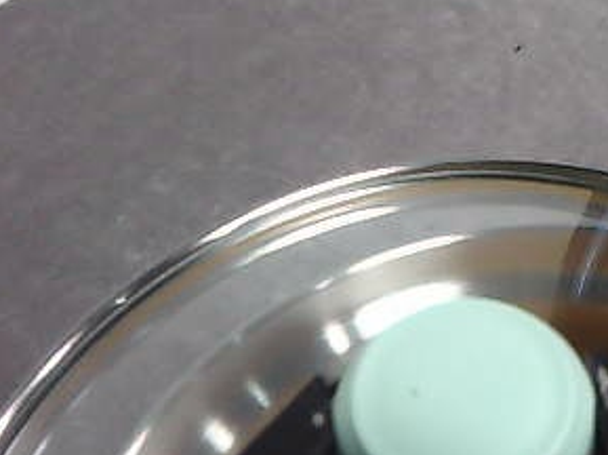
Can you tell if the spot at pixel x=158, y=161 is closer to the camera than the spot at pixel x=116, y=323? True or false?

false

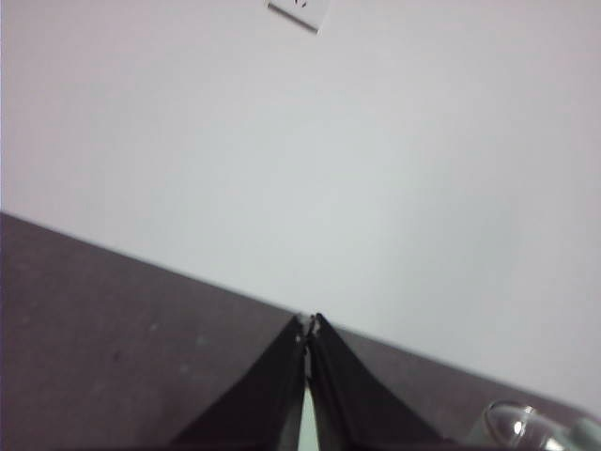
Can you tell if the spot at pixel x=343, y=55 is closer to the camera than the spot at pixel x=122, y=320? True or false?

false

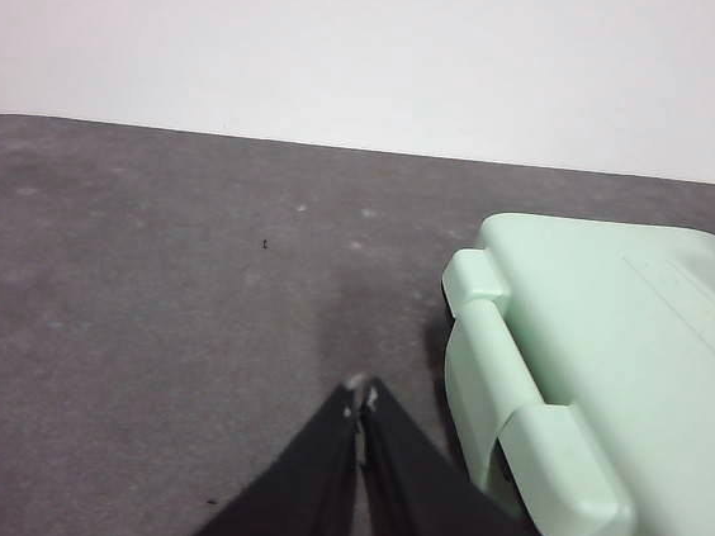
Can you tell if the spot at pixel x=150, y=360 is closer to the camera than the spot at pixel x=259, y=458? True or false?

false

